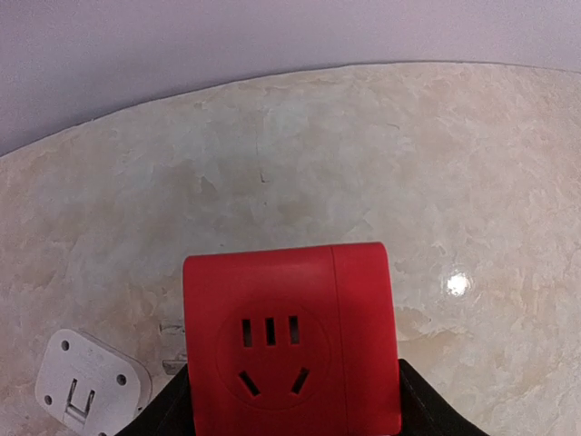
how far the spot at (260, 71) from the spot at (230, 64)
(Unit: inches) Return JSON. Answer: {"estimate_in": 1.0}
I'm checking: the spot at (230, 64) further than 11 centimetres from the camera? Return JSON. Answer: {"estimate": true}
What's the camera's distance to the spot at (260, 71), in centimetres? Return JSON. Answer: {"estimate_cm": 23.8}
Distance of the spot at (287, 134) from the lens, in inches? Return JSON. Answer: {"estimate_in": 8.4}
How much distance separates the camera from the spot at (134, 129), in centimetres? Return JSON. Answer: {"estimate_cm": 21.3}
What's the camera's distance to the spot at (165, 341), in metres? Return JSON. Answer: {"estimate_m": 0.157}
